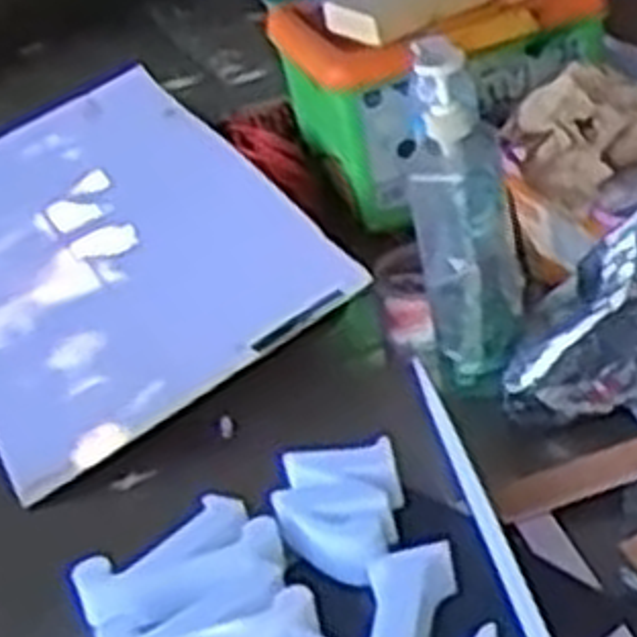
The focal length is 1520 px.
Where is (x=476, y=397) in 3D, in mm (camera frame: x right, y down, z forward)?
(133, 66, 1281)

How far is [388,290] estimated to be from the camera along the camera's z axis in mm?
1360

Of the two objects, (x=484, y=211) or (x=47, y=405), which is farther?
(x=47, y=405)

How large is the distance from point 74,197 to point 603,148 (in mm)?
669

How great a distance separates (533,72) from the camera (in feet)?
4.886

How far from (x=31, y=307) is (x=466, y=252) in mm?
520

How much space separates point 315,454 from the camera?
118.3 centimetres

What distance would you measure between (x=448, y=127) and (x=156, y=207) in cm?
51.0

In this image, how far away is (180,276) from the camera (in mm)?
1443

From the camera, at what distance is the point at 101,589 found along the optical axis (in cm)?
110.6

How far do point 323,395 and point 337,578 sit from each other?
12.21 inches

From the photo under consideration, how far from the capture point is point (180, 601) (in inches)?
42.61

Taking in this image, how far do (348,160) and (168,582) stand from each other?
0.700 m

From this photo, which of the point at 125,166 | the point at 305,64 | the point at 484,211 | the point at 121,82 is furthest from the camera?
the point at 121,82

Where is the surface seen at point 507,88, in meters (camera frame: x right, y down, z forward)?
(0.186, -0.227, 1.487)

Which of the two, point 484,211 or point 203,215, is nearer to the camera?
point 484,211

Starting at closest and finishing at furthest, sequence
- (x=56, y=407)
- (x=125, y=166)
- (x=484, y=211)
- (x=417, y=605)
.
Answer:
1. (x=417, y=605)
2. (x=484, y=211)
3. (x=56, y=407)
4. (x=125, y=166)

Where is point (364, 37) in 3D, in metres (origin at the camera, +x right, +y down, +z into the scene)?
(0.044, -0.273, 1.466)

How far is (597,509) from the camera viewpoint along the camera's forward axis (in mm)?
1108

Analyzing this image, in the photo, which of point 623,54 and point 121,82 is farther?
point 121,82

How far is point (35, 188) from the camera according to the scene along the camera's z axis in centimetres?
175.3

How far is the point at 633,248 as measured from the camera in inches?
47.56

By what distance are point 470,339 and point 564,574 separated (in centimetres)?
22.9
